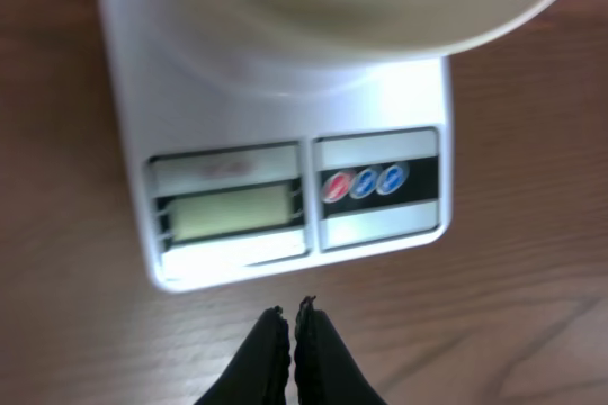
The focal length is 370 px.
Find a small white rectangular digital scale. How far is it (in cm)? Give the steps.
Position in the image: (285, 183)
Edge pixels: (124, 149), (448, 96)
Size in the image = sqrt((448 - 124)**2 + (149 - 96)**2) = 328 px
Physical size ~ 15.5 cm
Distance from the camera = focal length * physical size / size in the image = 370 * 15.5 / 328 = 17.5 cm
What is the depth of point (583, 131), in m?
0.238
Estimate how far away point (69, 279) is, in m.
0.165
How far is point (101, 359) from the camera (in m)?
0.170
